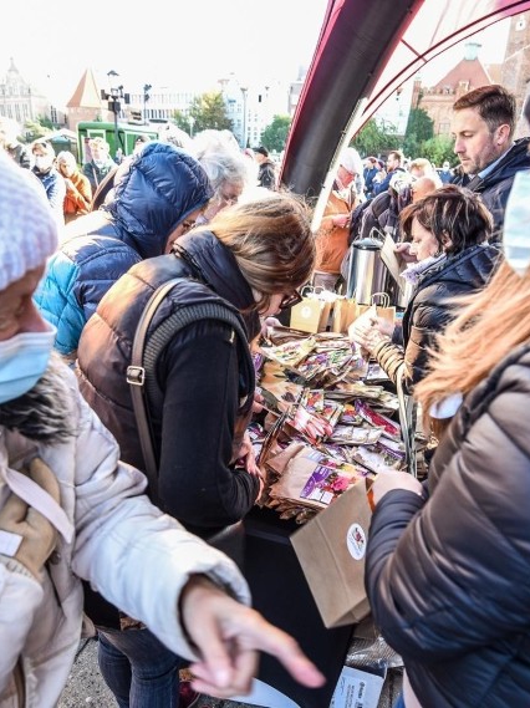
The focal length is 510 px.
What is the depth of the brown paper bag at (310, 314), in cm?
333.3
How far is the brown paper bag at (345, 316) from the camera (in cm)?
340.4
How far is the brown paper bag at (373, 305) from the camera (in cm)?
338.9
